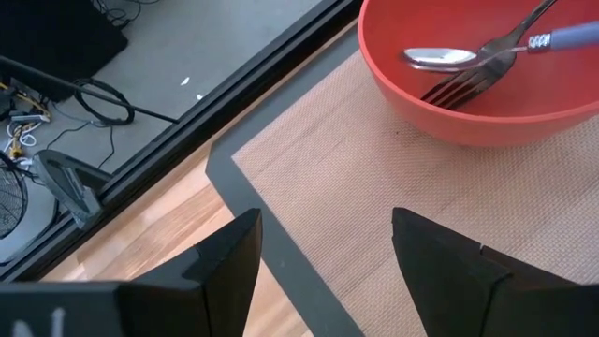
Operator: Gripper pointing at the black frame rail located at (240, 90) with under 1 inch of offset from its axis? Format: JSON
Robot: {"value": false}
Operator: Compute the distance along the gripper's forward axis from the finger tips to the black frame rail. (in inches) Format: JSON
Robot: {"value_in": 7.2}
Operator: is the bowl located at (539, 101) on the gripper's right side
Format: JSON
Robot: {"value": true}
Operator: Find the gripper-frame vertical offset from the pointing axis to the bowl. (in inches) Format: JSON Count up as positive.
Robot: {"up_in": 1.2}
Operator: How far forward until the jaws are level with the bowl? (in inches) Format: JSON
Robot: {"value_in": 4.1}
